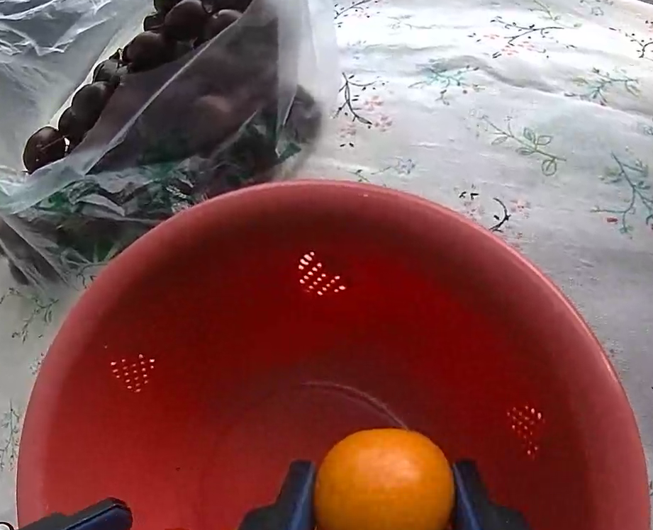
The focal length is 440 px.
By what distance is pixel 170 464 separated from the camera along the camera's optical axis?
15.4 centimetres

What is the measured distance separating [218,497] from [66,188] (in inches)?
5.85

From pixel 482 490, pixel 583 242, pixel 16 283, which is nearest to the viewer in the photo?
pixel 482 490

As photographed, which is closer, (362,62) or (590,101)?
(590,101)

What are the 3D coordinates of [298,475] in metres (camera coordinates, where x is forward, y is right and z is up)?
(0.103, -0.008, -0.054)

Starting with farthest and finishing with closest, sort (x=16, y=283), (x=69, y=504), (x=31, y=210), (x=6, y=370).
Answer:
(x=16, y=283) > (x=6, y=370) > (x=31, y=210) > (x=69, y=504)

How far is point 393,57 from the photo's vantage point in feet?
0.748

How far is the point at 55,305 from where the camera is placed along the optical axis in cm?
22.8

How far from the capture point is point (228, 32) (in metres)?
0.155

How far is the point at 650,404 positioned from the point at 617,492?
6.9 cm

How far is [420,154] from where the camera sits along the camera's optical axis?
0.621 ft

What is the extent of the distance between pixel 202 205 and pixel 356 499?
98 mm

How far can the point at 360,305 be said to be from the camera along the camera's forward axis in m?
0.139

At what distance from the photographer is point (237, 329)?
154 mm

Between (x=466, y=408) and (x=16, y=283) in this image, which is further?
(x=16, y=283)

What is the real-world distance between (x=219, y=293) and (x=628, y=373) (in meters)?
0.146

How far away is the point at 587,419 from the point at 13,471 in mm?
281

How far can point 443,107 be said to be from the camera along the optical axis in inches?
7.83

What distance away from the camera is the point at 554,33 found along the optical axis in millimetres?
209

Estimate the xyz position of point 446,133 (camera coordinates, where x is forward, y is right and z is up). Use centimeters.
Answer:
(19.1, 5.3, 6.3)

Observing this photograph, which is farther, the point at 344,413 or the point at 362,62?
the point at 362,62

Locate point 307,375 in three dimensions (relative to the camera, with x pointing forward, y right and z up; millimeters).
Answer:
(155, -7, -40)

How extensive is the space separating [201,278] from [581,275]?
0.447 feet
